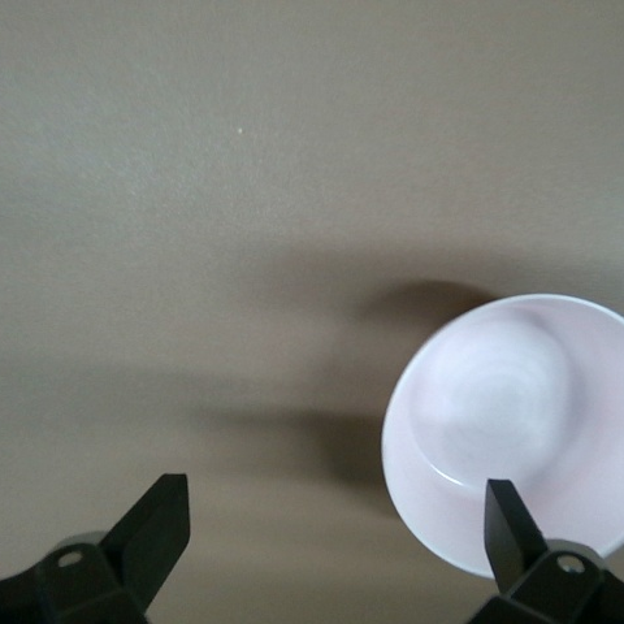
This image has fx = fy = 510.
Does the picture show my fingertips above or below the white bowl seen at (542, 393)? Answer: below
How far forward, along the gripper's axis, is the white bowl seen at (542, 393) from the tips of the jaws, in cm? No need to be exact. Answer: 7 centimeters
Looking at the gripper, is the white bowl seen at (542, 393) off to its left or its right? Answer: right
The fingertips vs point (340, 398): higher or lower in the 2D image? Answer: lower
